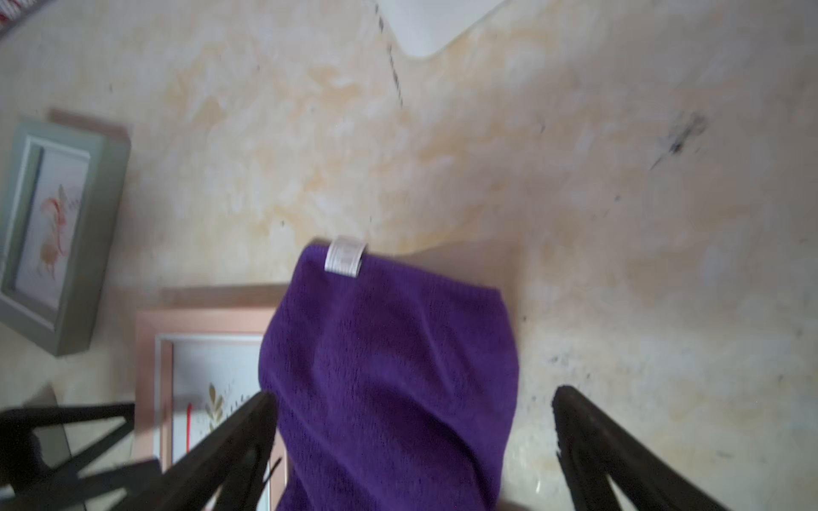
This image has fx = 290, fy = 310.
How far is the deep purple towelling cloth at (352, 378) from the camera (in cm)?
16.0
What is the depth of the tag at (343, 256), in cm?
19.1
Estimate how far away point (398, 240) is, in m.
0.188
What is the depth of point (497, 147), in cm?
17.3
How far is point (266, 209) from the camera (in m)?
0.222
